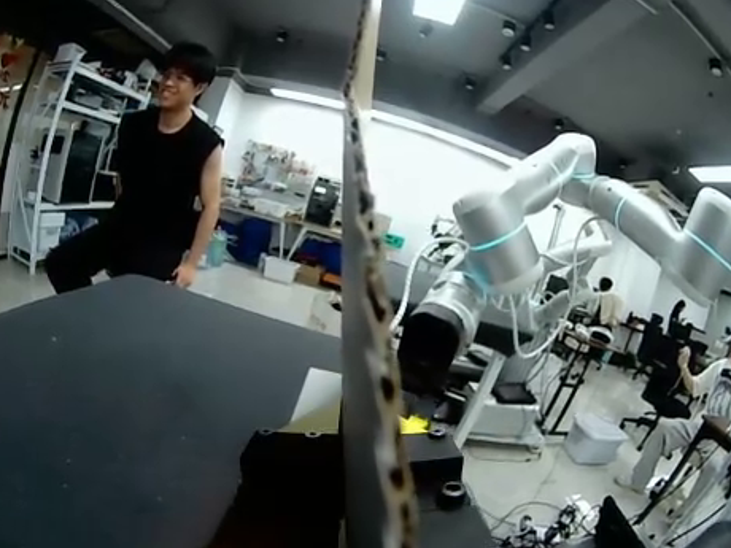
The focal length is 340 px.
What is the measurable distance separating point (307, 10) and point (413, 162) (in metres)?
2.711

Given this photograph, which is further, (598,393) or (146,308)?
(598,393)

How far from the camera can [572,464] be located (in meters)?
1.571

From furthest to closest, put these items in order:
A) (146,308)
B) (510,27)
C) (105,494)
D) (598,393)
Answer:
(598,393) > (510,27) > (146,308) > (105,494)

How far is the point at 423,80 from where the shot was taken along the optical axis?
4.193 metres

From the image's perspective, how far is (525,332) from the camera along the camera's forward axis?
134.6 centimetres

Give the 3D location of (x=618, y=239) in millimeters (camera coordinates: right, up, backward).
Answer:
(4596, 648, -4796)

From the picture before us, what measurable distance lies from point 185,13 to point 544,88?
4517mm

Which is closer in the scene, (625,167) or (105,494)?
(105,494)

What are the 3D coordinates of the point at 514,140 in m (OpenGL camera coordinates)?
(2.200, 1.969, -4.339)

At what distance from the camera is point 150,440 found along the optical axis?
0.820ft

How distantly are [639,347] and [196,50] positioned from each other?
7.122 metres

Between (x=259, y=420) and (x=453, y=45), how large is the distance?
4.226 metres

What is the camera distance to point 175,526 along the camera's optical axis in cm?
17.3

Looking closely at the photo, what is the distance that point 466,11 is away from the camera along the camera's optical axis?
2.465 meters

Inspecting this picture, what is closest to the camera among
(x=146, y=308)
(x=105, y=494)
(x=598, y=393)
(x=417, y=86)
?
(x=105, y=494)

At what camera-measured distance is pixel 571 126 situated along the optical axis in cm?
406.1

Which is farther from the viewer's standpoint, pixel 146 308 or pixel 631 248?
pixel 631 248

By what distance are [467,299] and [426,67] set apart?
466.0 cm

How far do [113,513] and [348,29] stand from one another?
4.670m

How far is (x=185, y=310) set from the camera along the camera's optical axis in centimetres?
58.1

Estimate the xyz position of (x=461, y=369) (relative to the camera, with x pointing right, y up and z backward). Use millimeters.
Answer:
(628, -617, -2061)

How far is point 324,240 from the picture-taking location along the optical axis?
4.526m
